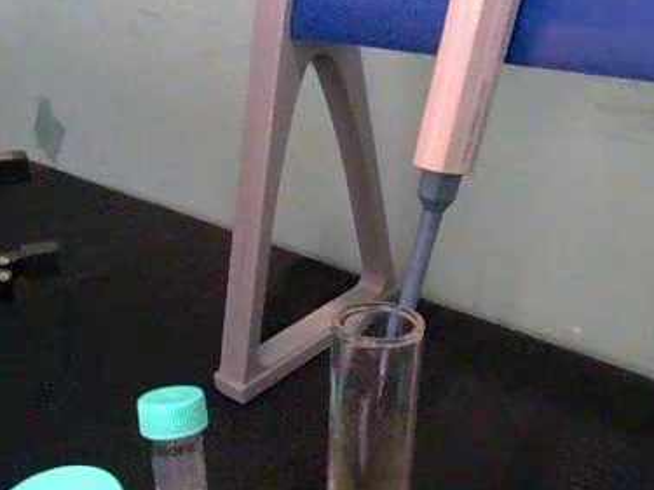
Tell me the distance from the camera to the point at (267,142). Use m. The distance between the lens and the point at (267,142) is 0.372 m.
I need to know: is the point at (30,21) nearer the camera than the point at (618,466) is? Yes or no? no
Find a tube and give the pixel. (372,405)
